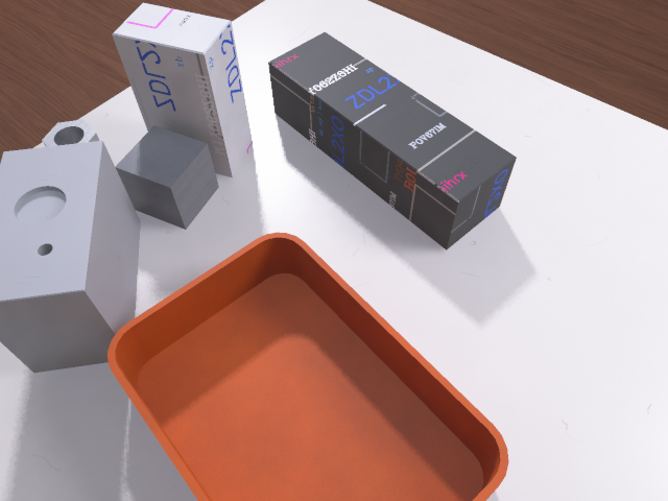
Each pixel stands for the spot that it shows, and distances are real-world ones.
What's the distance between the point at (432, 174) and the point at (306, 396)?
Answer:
14.4 cm
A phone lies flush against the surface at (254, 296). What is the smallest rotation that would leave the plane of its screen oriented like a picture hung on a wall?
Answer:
90 deg
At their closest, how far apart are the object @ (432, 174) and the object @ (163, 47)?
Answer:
3.3 cm
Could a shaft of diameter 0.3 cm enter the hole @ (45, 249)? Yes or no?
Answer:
Yes
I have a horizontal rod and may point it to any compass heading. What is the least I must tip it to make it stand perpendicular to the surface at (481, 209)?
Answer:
0 deg
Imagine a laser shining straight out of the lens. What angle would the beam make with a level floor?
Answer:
54 deg
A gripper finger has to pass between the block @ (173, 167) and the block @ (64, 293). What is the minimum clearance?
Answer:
0.7 cm
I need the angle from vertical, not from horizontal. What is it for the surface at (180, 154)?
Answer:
90 deg
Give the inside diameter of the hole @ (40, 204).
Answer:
2.6 cm
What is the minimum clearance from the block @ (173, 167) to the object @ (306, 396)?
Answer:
6.4 cm
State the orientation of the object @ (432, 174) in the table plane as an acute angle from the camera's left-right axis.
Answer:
48 deg
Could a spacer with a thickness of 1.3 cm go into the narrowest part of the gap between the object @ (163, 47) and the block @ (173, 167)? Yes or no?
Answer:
No
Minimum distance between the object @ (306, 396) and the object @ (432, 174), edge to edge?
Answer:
7.9 cm
